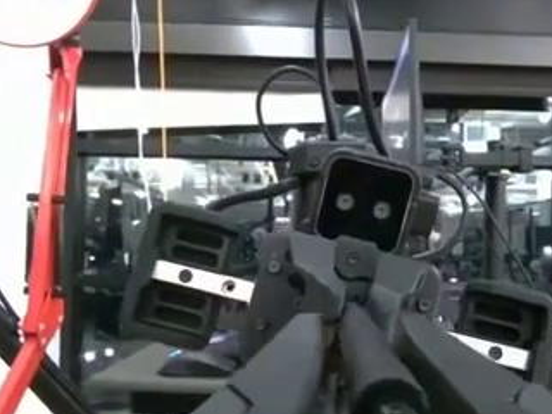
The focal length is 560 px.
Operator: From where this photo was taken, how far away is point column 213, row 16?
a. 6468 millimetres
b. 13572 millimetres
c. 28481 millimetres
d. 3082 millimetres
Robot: d
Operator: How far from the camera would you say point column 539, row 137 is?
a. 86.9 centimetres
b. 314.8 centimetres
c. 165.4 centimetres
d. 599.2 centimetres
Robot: b
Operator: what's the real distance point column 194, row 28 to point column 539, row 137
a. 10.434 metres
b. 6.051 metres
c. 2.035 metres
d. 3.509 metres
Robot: c
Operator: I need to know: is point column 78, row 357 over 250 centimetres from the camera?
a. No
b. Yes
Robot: b
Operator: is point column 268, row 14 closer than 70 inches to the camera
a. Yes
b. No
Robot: b
